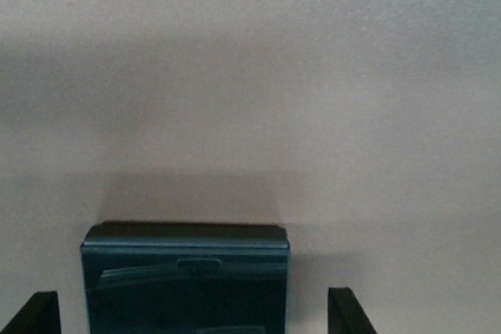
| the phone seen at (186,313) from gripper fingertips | 0.6 cm |
